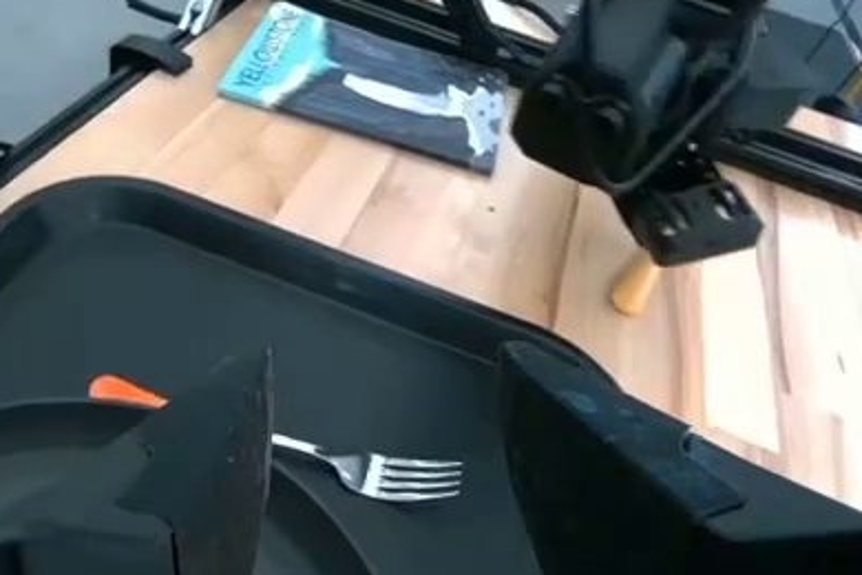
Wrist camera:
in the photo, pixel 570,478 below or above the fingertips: Below.
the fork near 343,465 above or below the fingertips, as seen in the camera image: Below.
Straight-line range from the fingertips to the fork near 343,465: 23.4 centimeters.
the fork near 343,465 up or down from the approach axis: Down.
